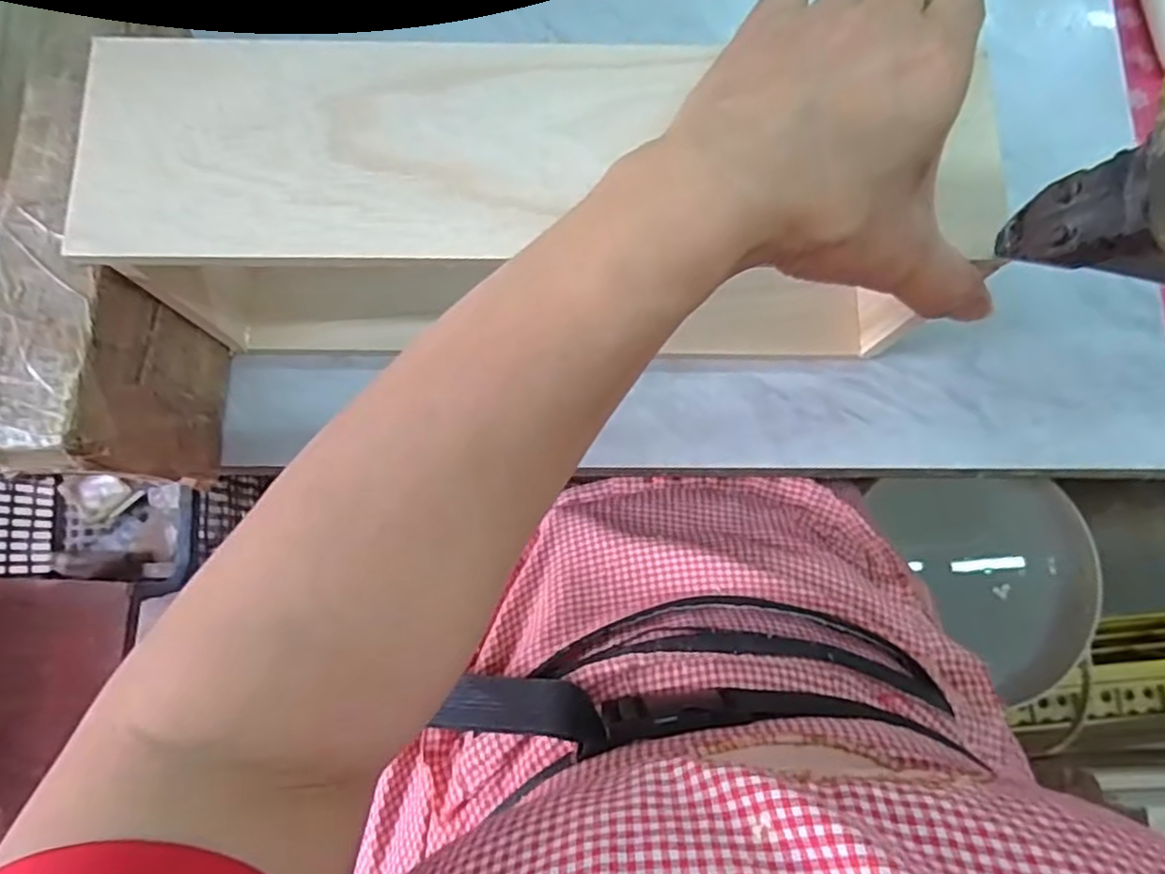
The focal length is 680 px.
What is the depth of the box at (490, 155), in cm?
31.9
